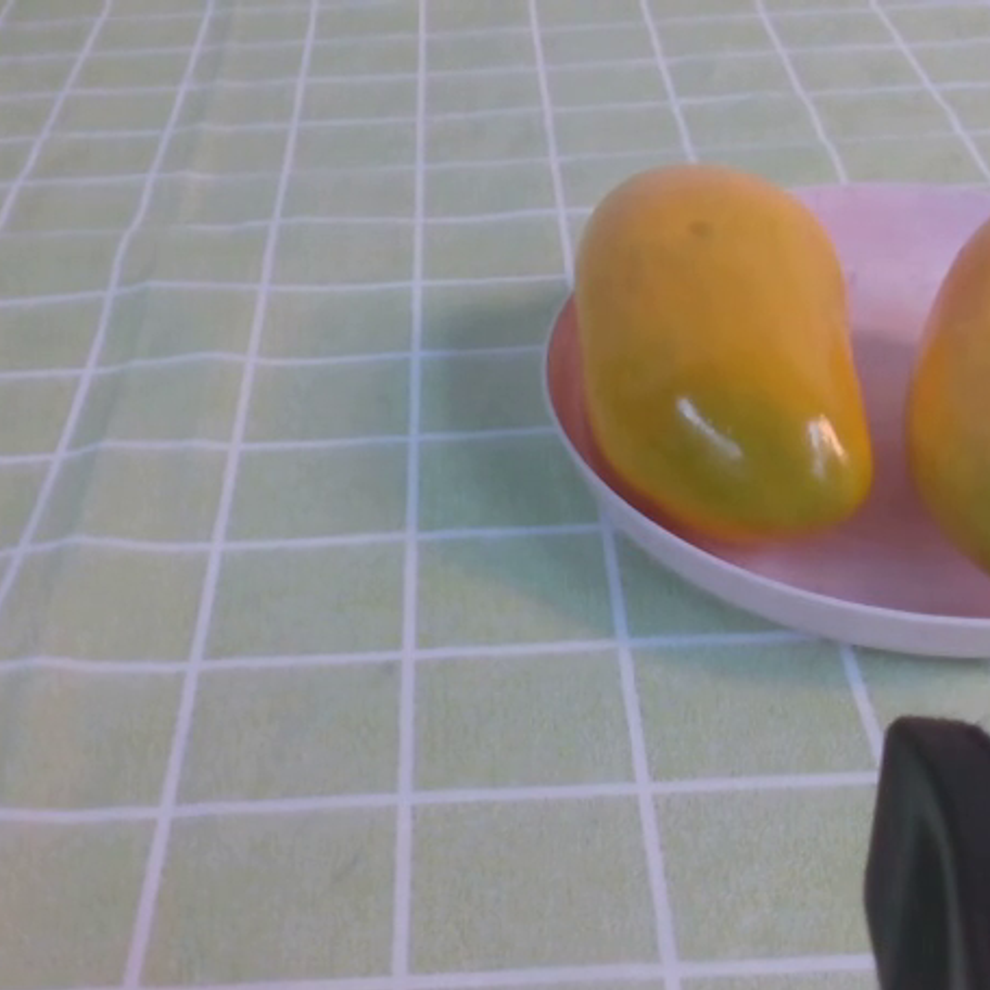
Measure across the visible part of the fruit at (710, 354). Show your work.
Actual size: about 6.1 cm
Endpoints: (582, 375), (847, 332)
Size in the image = sqrt((847 - 582)^2 + (375 - 332)^2) = 268 px
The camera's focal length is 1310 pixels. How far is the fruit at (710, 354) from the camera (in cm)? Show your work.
Distance = focal length * actual size / size in the image = 1310 * 6.1 / 268 = 29.8 cm
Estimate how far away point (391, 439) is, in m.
0.35
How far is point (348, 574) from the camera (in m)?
0.31
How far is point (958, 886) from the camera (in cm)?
8.3
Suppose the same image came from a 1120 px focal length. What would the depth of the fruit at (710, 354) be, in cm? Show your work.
Distance = focal length * actual size / size in the image = 1120 * 6.1 / 268 = 25.5 cm
